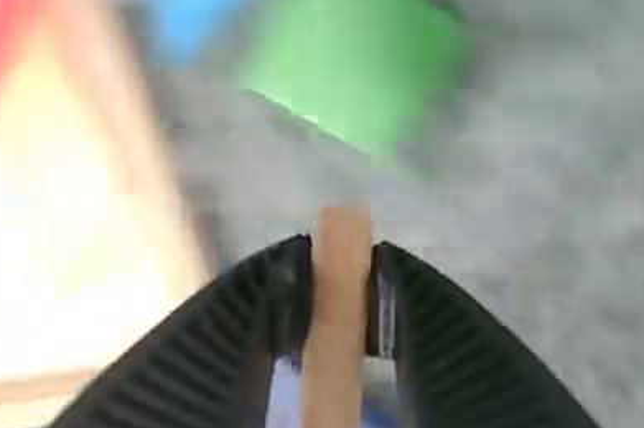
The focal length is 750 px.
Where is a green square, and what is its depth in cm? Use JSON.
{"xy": [354, 50], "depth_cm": 15.5}
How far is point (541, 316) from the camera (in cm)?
18.4
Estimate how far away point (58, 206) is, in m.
0.175
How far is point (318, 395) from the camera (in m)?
0.115
